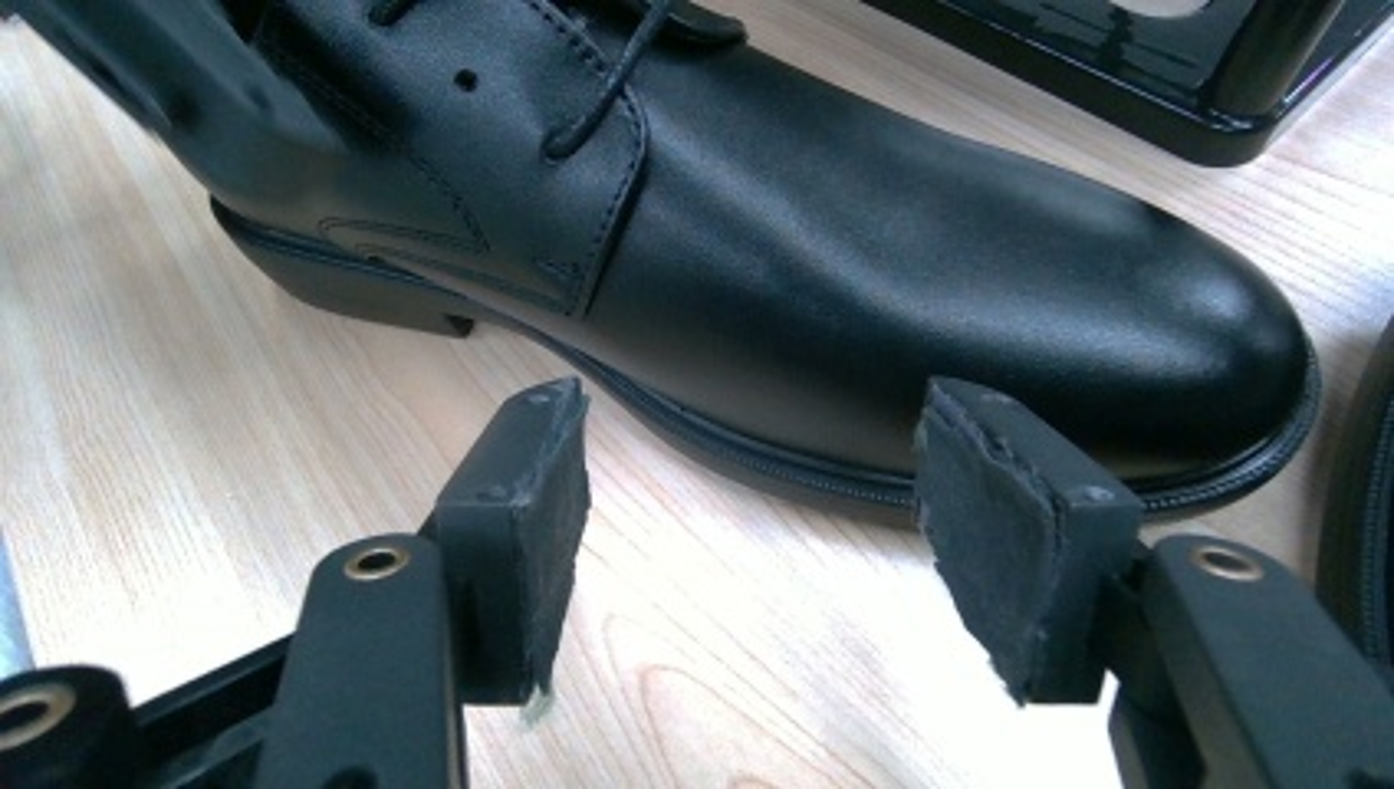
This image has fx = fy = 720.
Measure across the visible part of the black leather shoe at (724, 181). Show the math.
True span ≈ 8.5 cm
Edges: (631, 409), (775, 59)
Span in the image = √((775 - 631)² + (409 - 59)²) = 378 px
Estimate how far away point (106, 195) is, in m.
0.277
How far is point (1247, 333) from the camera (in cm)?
12.2
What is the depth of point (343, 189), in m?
0.152
